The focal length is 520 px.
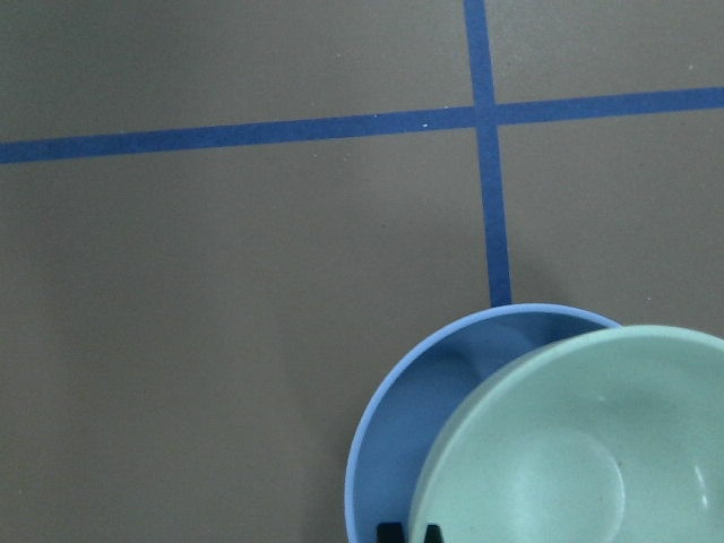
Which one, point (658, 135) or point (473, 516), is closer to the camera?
point (473, 516)

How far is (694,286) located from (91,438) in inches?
11.50

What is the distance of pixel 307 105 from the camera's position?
0.248 meters

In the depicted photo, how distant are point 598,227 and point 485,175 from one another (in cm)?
5.8

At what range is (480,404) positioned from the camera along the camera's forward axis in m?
0.181

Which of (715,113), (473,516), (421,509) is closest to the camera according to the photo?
(421,509)

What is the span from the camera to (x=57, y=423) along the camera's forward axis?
0.246 metres

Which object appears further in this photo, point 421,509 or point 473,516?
point 473,516

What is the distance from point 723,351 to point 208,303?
0.673ft

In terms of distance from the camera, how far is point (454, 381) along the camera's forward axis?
0.231 meters

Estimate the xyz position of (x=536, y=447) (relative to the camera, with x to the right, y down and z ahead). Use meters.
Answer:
(0.066, 0.067, 0.197)

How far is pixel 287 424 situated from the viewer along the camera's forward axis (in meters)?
0.244

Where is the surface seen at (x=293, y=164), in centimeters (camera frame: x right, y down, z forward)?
(-3.3, -5.0, 24.7)

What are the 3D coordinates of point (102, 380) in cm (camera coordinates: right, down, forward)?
(-12.3, 5.2, 24.6)

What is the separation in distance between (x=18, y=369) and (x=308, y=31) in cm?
21.2

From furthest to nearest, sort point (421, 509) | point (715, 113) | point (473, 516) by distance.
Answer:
point (715, 113)
point (473, 516)
point (421, 509)

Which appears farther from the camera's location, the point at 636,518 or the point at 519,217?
the point at 519,217

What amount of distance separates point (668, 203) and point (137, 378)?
0.862ft

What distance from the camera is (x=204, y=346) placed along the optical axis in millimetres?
246

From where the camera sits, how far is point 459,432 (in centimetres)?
18.0

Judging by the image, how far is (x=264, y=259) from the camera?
24.6 cm

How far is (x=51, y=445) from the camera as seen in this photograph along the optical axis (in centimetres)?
24.6
